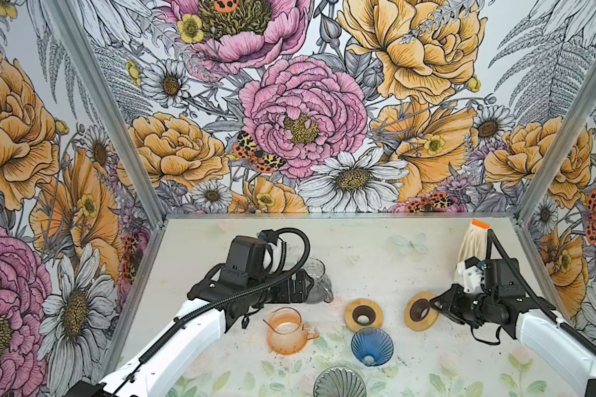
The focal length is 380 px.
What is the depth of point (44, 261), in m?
0.772
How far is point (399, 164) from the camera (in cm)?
112.8
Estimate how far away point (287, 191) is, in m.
1.207
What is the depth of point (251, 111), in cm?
100.0
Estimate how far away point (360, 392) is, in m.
0.808
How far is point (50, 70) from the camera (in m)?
0.786
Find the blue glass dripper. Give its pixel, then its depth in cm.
(368, 344), 90.9 cm
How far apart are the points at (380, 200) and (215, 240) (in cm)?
53.6
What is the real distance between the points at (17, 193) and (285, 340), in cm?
62.5
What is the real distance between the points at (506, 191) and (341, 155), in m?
0.547
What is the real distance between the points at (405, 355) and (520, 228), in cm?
63.6
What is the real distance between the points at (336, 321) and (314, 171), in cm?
45.5
